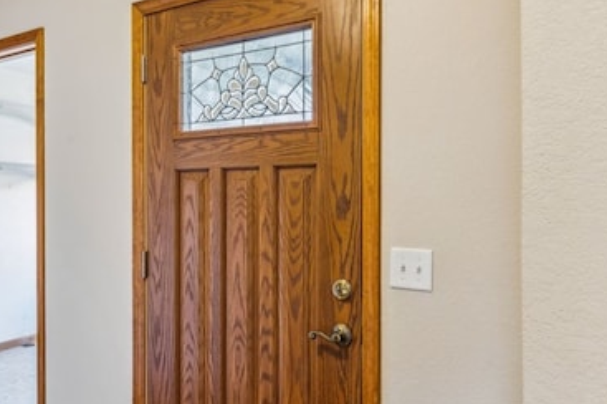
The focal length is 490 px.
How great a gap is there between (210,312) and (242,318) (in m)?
0.14

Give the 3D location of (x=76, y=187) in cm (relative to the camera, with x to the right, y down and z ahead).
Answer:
(-106, -6, 218)

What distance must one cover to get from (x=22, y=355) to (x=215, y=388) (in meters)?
3.28

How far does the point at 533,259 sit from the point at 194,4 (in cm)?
161

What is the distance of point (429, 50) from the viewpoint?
1507mm

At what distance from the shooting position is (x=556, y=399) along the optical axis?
2.36ft

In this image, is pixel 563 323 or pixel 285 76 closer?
pixel 563 323

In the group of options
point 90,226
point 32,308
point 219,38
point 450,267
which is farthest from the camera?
point 32,308

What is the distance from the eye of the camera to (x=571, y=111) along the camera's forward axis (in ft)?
2.35

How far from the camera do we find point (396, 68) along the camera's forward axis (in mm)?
1546

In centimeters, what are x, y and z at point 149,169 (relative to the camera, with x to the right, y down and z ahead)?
(-64, -13, 197)

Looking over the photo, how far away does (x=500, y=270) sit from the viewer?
142 centimetres

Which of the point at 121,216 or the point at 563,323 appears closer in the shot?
the point at 563,323

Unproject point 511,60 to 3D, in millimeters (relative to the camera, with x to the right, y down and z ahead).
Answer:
(567, -389, 1407)

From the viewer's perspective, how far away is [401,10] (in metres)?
1.54

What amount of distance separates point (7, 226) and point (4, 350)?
1152 mm

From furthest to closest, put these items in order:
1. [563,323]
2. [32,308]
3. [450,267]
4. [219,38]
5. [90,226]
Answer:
[32,308], [90,226], [219,38], [450,267], [563,323]

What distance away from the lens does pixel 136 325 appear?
1.99 m

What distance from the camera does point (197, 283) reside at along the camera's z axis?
1859 millimetres

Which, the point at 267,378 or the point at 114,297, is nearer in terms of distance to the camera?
the point at 267,378

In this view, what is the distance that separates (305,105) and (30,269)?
3.98 metres

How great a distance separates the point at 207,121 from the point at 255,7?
45 cm

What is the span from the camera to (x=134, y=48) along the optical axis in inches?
79.1
